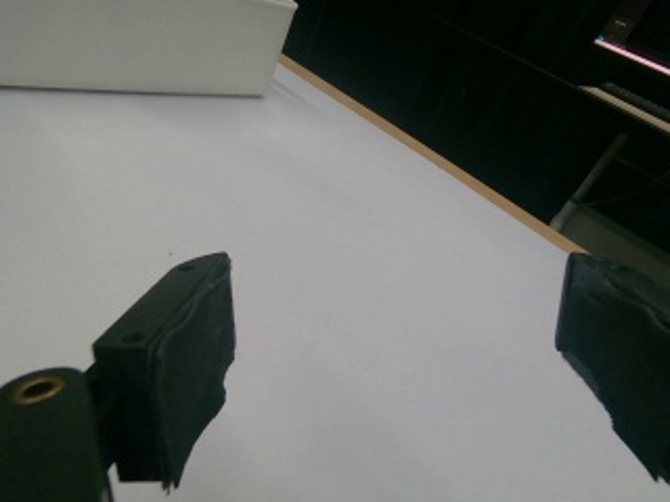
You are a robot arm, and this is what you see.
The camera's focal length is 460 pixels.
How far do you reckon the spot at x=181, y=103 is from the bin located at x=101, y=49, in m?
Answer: I'd say 0.074 m.
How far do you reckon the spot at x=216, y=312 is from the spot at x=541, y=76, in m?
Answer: I'd say 1.183 m.
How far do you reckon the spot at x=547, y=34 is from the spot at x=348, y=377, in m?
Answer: I'd say 1.659 m.
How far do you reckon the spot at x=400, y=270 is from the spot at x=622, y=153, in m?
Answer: I'd say 1.560 m.
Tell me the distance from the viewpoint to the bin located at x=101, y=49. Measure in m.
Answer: Maybe 0.341 m.
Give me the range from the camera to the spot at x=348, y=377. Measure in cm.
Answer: Roughly 22.0 cm from the viewpoint.
